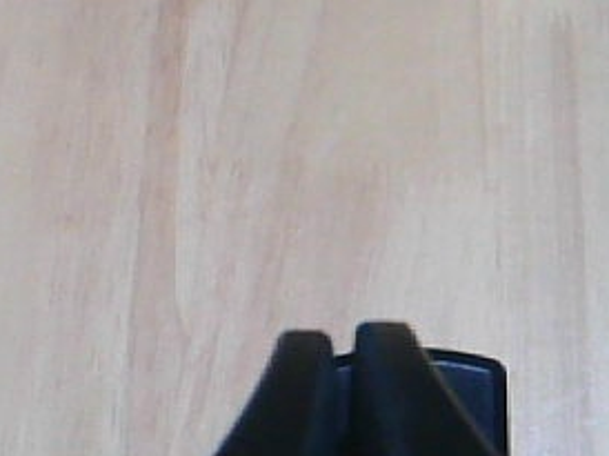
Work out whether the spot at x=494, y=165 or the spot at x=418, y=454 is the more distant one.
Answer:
spot at x=494, y=165
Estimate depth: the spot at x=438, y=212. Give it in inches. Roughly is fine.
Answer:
11
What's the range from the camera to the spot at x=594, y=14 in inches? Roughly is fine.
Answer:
12
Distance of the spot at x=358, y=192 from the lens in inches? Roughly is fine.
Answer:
11
